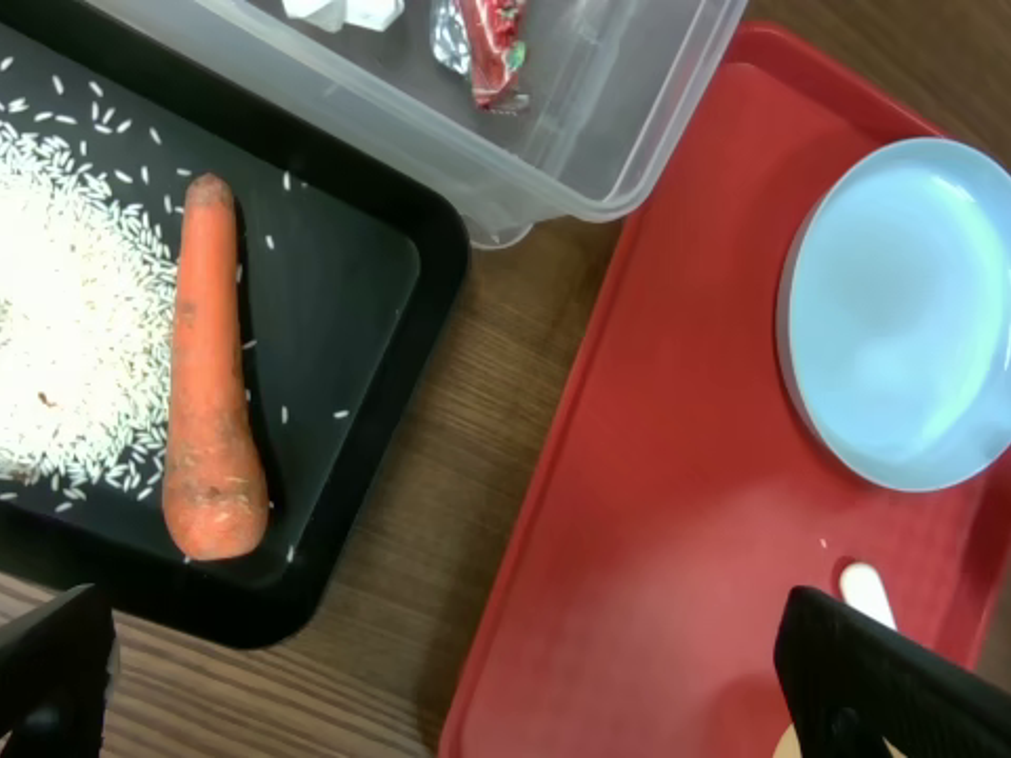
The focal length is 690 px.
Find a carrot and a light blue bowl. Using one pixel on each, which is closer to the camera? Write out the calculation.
Carrot: pixel (213, 504), depth ≈ 24.5 cm
Light blue bowl: pixel (917, 293), depth ≈ 37.7 cm
Comparison: 24.5 < 37.7
Closer: carrot
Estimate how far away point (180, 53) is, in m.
0.24
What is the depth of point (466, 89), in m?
0.29
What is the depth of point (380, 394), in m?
0.29
